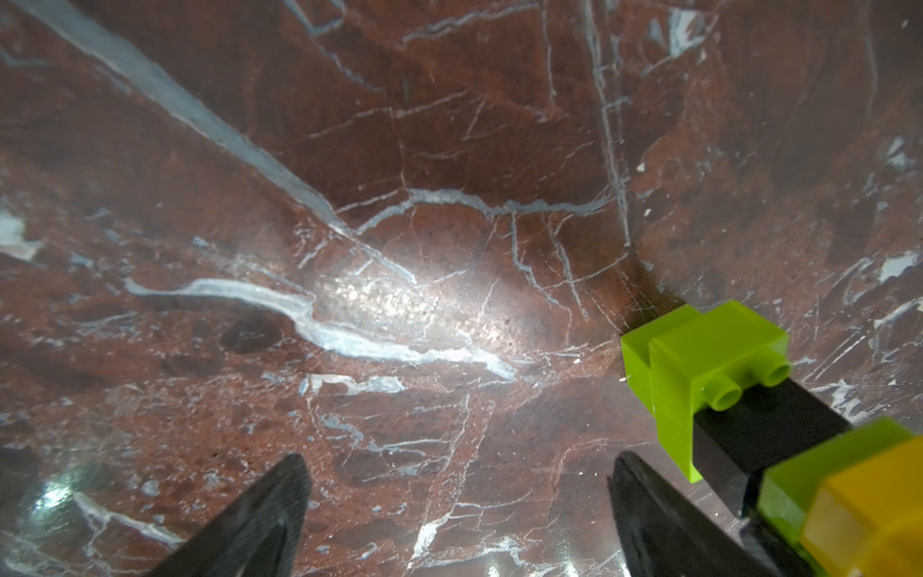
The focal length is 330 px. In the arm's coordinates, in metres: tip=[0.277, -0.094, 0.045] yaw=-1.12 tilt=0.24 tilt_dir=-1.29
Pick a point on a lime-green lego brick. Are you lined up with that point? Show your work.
Lime-green lego brick: at (793, 482)
Spot straight below the gripper: (438, 378)
Offset right in the picture ≈ 0.075 m
Offset up in the picture ≈ 0.015 m (measured in the arm's xy plane; from this camera angle, the point appears below the landing spot)
Picture right, in the arm's axes = (cos(yaw), sin(yaw)) = (cos(-1.12), sin(-1.12)) = (0.436, -0.900)
Picture up, in the arm's axes = (-sin(yaw), cos(yaw)) = (0.900, 0.436)
Move = offset right * picture right + offset up * picture up = 0.075 * (0.436, -0.900) + 0.015 * (0.900, 0.436) = (0.046, -0.061) m
Goal = tip + move = (0.277, -0.094) + (0.046, -0.061) = (0.323, -0.155) m
Distance to move = sqrt(0.046^2 + (-0.061)^2) = 0.076 m
Lined up (within 0.02 m)? 0.076 >= 0.02, so no
